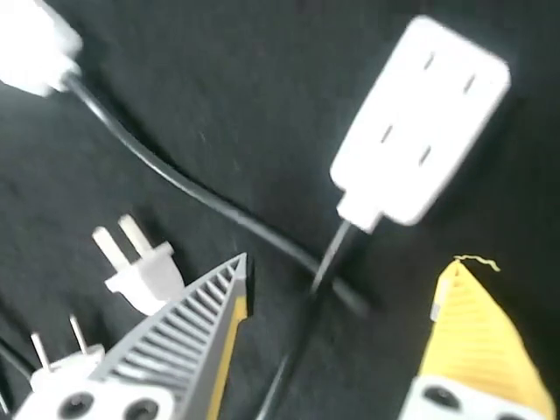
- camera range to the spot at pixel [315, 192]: 5.4 in.
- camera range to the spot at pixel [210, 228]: 5.7 in.
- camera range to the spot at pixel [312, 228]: 5.4 in.
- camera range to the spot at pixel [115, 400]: 2.8 in.
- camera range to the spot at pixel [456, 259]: 5.1 in.
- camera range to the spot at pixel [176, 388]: 3.0 in.
